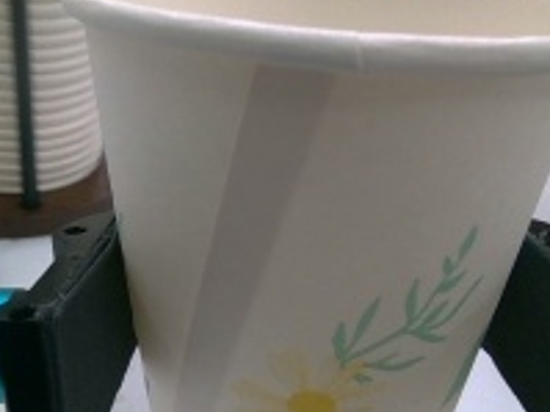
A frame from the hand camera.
From the lens, the spot at <34, 382> is about 63 mm away.
The spot at <247, 322> is at a depth of 64 mm.
Of the spot at <20, 283> and the spot at <255, 338>, the one with the larger depth is the spot at <20, 283>.
The additional distance from the camera to the spot at <1, 247>, beyond the spot at <20, 341>, is 177 mm.
The spot at <125, 150> lies at roughly 66 mm from the camera.
The distance separating the spot at <20, 341> and the spot at <255, 338> is roughly 25 mm.
Going straight from the spot at <34, 382> to the spot at <20, 283> covers 178 mm.
